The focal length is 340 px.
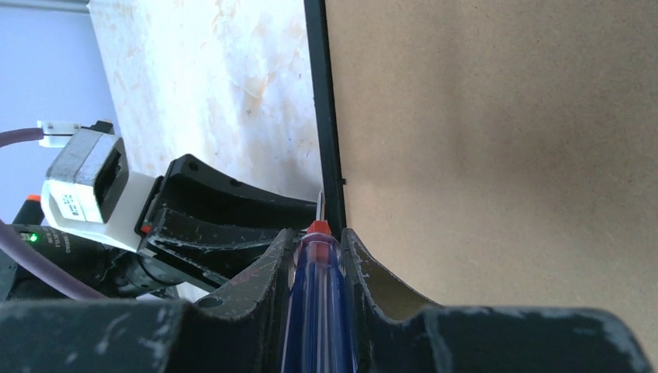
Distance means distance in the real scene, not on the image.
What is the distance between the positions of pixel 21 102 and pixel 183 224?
693 millimetres

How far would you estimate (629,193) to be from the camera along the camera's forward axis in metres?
0.127

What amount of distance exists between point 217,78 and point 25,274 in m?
0.239

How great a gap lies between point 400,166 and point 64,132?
0.199m

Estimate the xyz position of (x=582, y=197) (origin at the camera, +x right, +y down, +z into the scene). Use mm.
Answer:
(105, 4, 138)

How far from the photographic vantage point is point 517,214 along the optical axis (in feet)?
0.521

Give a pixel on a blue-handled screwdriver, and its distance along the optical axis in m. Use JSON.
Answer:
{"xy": [318, 302], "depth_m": 0.106}

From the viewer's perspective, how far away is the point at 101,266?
251mm

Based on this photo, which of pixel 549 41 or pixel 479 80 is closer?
pixel 549 41

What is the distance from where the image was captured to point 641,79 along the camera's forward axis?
0.118 meters

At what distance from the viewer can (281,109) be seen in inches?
11.37

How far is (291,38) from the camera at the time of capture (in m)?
0.258

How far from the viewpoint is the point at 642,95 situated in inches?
4.66

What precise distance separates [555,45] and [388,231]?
133 mm

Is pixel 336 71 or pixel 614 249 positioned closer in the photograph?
pixel 614 249

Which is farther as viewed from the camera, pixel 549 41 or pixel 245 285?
pixel 549 41

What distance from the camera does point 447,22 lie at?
0.162m

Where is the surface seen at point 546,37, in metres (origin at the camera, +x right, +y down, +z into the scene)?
(0.088, -0.061, 0.135)
